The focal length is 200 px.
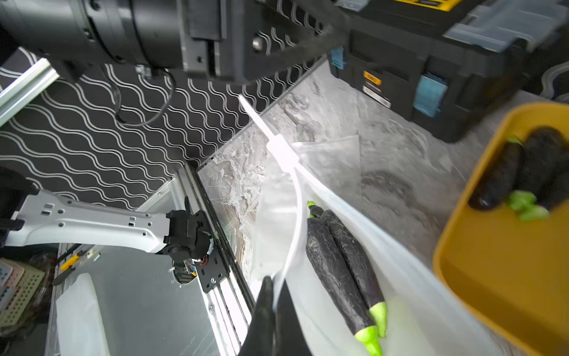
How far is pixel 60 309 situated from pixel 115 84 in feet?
2.025

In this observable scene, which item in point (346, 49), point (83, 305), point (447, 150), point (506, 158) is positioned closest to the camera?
point (506, 158)

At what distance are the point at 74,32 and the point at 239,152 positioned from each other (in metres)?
0.508

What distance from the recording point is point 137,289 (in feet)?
1.758

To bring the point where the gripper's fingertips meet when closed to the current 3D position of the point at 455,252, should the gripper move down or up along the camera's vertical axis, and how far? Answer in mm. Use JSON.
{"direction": "down", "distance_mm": 75}

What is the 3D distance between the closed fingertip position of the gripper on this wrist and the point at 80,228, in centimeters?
34.3

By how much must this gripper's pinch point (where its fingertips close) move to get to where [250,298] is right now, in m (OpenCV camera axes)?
(-0.056, 0.203, 0.343)

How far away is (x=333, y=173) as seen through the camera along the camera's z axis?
0.490 meters

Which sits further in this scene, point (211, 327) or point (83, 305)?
point (83, 305)

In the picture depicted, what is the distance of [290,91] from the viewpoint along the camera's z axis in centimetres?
69.3

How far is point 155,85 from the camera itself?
20.20 inches

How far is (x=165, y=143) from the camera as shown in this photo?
617 mm

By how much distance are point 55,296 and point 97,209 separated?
0.592 meters

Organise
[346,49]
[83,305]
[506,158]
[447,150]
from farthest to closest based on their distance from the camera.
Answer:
[83,305] > [346,49] > [447,150] > [506,158]

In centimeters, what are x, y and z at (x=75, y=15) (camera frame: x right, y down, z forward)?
(-12.7, -9.4, 12.6)

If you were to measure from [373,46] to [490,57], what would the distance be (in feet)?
0.660

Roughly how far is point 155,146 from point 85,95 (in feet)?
0.622

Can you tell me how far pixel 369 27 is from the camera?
0.421 meters

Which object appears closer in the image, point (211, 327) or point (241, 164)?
point (211, 327)

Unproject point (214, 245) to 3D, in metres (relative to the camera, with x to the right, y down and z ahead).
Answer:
(-0.157, 0.169, 0.506)

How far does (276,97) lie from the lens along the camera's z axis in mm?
733

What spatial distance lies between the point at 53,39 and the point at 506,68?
50.8 centimetres

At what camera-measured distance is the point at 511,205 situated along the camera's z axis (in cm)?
34.2

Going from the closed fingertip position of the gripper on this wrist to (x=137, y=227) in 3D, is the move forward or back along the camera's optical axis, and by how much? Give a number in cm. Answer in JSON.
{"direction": "forward", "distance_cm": 25.5}

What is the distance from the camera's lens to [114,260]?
0.610 metres

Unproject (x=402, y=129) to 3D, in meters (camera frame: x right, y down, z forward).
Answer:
(0.307, -0.100, 0.479)

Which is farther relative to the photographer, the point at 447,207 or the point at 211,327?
the point at 211,327
